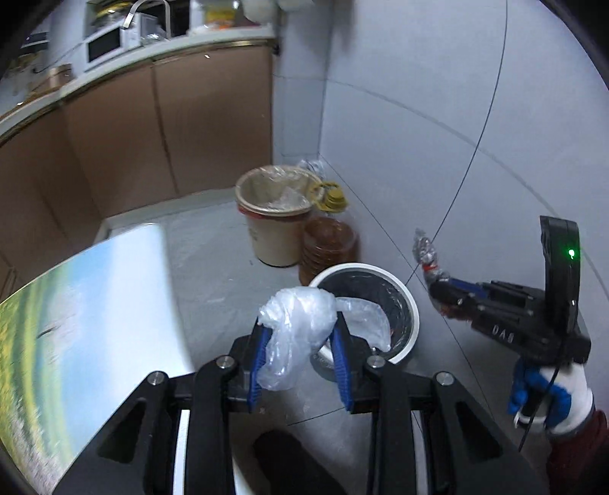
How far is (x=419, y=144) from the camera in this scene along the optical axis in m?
0.37

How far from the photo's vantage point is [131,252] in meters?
0.26

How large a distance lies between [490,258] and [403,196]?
0.24 metres

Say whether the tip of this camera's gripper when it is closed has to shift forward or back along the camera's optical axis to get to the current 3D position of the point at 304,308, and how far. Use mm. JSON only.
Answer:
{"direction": "back", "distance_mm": 19}

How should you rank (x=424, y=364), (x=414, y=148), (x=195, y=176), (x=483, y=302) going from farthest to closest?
(x=195, y=176)
(x=424, y=364)
(x=414, y=148)
(x=483, y=302)

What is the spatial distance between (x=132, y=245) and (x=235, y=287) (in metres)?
0.52

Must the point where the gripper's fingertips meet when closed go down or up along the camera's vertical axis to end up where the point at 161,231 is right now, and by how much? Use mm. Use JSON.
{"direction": "up", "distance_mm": 69}

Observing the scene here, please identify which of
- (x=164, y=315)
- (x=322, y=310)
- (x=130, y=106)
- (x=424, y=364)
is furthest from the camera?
(x=130, y=106)

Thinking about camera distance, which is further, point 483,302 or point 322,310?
point 483,302

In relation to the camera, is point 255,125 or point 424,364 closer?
point 424,364

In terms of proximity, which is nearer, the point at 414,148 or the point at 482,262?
the point at 482,262

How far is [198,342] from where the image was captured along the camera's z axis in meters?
0.63

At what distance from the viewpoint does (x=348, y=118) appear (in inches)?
22.69

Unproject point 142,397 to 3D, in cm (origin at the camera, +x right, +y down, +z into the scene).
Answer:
(-4.9, 4.4, 5.0)

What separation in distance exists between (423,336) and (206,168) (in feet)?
3.28

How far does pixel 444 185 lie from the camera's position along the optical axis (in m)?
0.34

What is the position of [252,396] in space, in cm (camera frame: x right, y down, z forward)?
(-1.6, 4.5, 6.4)

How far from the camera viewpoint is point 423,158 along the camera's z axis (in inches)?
14.53

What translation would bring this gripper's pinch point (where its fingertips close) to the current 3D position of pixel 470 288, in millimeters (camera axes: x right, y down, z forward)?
(160, -4, 48)

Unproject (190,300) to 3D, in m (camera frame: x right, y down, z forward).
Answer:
(-0.380, 0.151, 0.723)

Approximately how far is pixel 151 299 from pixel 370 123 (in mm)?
572

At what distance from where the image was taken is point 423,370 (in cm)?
47.1

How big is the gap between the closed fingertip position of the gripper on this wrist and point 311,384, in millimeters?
545

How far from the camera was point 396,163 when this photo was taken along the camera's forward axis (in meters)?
0.45

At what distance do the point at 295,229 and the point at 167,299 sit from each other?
49.8 centimetres

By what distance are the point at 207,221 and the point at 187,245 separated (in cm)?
15.8

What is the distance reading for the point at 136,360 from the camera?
17.0 cm
